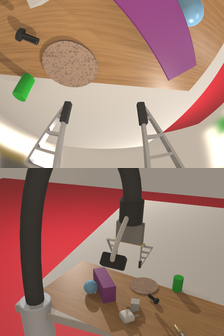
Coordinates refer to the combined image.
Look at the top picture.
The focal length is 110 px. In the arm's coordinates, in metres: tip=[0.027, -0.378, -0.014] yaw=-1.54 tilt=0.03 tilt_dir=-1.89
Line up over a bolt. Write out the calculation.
Bolt: at (25, 36)
Spot straight below the gripper: (105, 64)
Error right in the image ≈ -0.103 m
Error up in the image ≈ 0.066 m
Image right, in the arm's axes = (cos(yaw), sin(yaw)) = (cos(-1.54), sin(-1.54)) = (0.031, -1.000)
Image up, in the arm's axes = (-sin(yaw), cos(yaw)) = (1.000, 0.031)
Move = error right × image right + error up × image up = -0.103 × (0.031, -1.000) + 0.066 × (1.000, 0.031) = (0.063, 0.105) m
Target = tip + move = (0.027, -0.378) + (0.063, 0.105) = (0.090, -0.273) m
Length of the move = √(0.063² + 0.105²) = 0.122 m
Already lined up (within 0.02 m)? 0.122 ≥ 0.02, so no
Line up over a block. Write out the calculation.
Block: at (163, 32)
Spot straight below the gripper: (105, 64)
Error right in the image ≈ 0.047 m
Error up in the image ≈ 0.073 m
Image right, in the arm's axes = (cos(yaw), sin(yaw)) = (cos(-1.54), sin(-1.54)) = (0.031, -1.000)
Image up, in the arm's axes = (-sin(yaw), cos(yaw)) = (1.000, 0.031)
Move = error right × image right + error up × image up = 0.047 × (0.031, -1.000) + 0.073 × (1.000, 0.031) = (0.074, -0.045) m
Target = tip + move = (0.027, -0.378) + (0.074, -0.045) = (0.101, -0.423) m
Length of the move = √(0.074² + (-0.045)²) = 0.087 m
Already lined up (within 0.02 m)? 0.087 ≥ 0.02, so no
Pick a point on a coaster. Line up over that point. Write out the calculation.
Coaster: at (70, 63)
Spot straight below the gripper: (105, 64)
Error right in the image ≈ -0.052 m
Error up in the image ≈ 0.008 m
Image right, in the arm's axes = (cos(yaw), sin(yaw)) = (cos(-1.54), sin(-1.54)) = (0.031, -1.000)
Image up, in the arm's axes = (-sin(yaw), cos(yaw)) = (1.000, 0.031)
Move = error right × image right + error up × image up = -0.052 × (0.031, -1.000) + 0.008 × (1.000, 0.031) = (0.006, 0.052) m
Target = tip + move = (0.027, -0.378) + (0.006, 0.052) = (0.033, -0.326) m
Length of the move = √(0.006² + 0.052²) = 0.052 m
Already lined up (within 0.02 m)? 0.052 ≥ 0.02, so no
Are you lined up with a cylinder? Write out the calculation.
Cylinder: at (23, 87)
Spot straight below the gripper: (105, 64)
Error right in the image ≈ -0.148 m
Error up in the image ≈ -0.012 m
Image right, in the arm's axes = (cos(yaw), sin(yaw)) = (cos(-1.54), sin(-1.54)) = (0.031, -1.000)
Image up, in the arm's axes = (-sin(yaw), cos(yaw)) = (1.000, 0.031)
Move = error right × image right + error up × image up = -0.148 × (0.031, -1.000) + (-0.012) × (1.000, 0.031) = (-0.017, 0.148) m
Target = tip + move = (0.027, -0.378) + (-0.017, 0.148) = (0.010, -0.230) m
Length of the move = √((-0.017)² + 0.148²) = 0.149 m
Lined up (within 0.02 m)? 0.149 ≥ 0.02, so no
